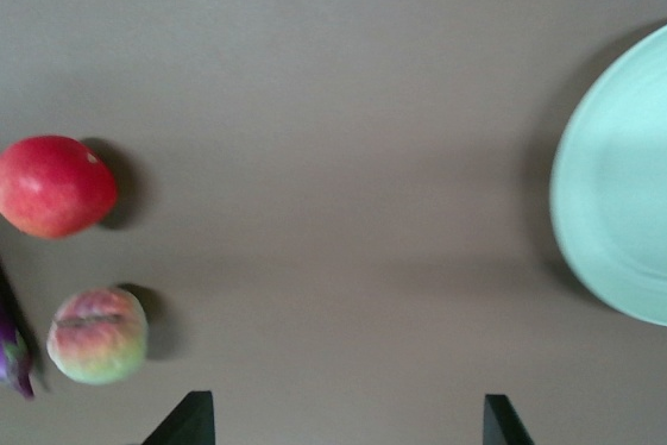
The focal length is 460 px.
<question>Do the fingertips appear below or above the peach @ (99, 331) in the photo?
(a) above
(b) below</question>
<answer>b</answer>
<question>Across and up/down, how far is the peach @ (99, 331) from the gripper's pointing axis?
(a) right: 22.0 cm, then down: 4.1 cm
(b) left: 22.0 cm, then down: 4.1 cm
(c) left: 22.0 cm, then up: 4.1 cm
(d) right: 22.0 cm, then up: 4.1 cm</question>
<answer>b</answer>
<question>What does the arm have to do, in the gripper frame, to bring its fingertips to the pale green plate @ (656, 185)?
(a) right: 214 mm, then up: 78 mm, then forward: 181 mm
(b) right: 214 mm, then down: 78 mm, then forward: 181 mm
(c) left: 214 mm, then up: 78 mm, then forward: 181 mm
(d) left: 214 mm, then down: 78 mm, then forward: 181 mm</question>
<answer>a</answer>
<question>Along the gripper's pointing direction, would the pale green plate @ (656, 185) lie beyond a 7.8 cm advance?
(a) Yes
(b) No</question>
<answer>a</answer>
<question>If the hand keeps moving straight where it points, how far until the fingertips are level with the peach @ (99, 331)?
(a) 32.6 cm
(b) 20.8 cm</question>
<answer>b</answer>
